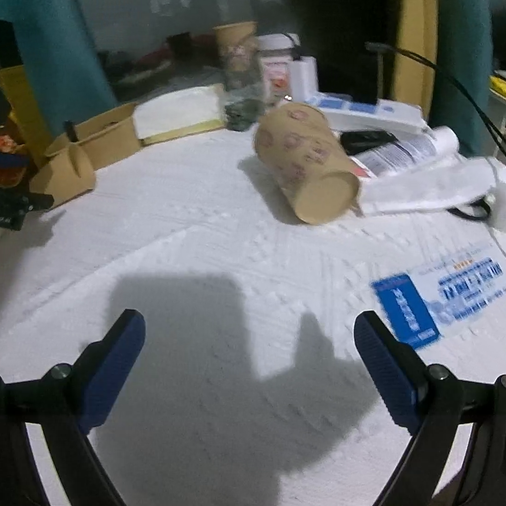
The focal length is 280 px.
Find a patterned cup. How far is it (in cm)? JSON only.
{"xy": [308, 164], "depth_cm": 18.6}
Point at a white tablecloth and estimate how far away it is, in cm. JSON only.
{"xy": [197, 247], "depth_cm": 22.6}
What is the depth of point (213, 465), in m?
0.11
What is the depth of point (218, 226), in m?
0.24
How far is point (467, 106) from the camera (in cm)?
53.4
